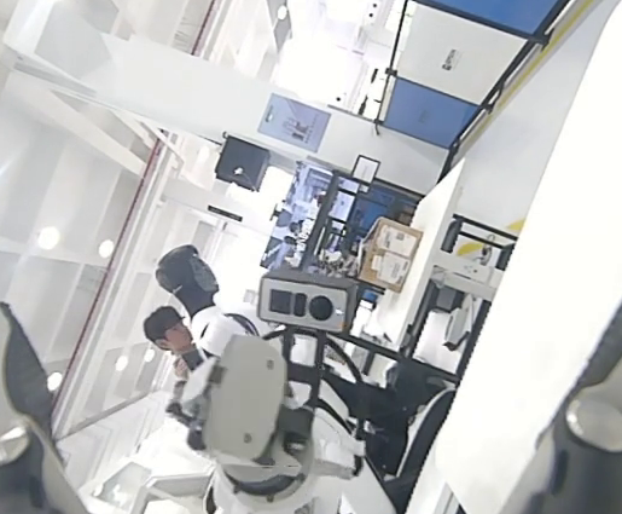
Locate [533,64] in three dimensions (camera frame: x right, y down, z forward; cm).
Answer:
(157.0, -133.3, 382.8)

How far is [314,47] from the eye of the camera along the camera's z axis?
606.0cm

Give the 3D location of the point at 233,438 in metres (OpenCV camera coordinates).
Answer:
(-0.040, 0.100, 0.299)

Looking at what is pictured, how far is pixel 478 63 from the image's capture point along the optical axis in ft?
14.01

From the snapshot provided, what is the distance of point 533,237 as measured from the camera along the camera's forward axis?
61.6 cm

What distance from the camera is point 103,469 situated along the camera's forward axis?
615.0 cm

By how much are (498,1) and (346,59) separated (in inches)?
101.52

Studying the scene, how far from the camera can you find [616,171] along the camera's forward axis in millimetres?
464

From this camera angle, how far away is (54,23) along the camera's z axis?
450.6cm

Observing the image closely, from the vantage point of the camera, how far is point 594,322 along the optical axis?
402mm

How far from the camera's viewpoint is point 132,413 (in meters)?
6.18

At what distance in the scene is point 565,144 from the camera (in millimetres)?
632

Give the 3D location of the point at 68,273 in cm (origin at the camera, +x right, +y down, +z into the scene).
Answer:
(-270.4, 18.6, 613.2)
